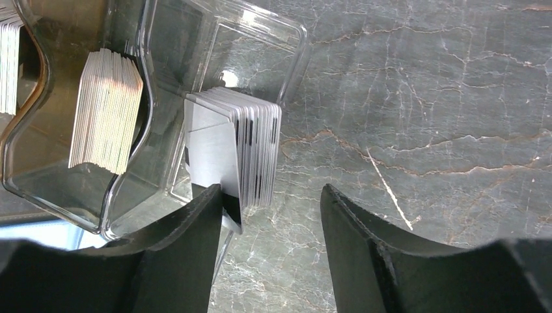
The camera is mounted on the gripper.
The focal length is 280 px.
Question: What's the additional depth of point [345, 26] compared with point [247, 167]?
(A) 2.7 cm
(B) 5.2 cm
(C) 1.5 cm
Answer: (A)

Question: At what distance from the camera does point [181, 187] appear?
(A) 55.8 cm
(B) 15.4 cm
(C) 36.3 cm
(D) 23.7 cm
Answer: (D)

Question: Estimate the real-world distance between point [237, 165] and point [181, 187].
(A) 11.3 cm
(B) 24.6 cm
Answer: (A)

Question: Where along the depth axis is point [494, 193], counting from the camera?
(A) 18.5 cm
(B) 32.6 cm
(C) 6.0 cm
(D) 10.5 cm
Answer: (A)

